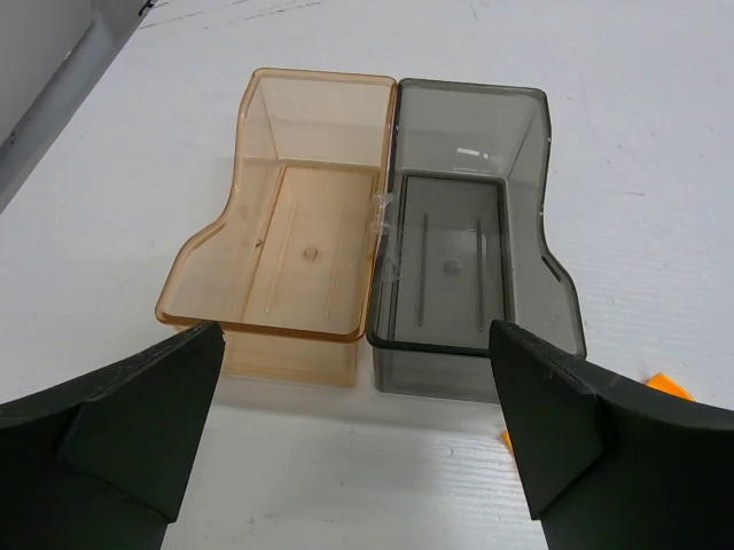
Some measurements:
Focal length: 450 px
the smoky dark grey translucent box at (465,258) offset from the fingertips along pointing direction (mm) = 92
the smoky dark grey translucent box at (465,258) left or right of hand = right
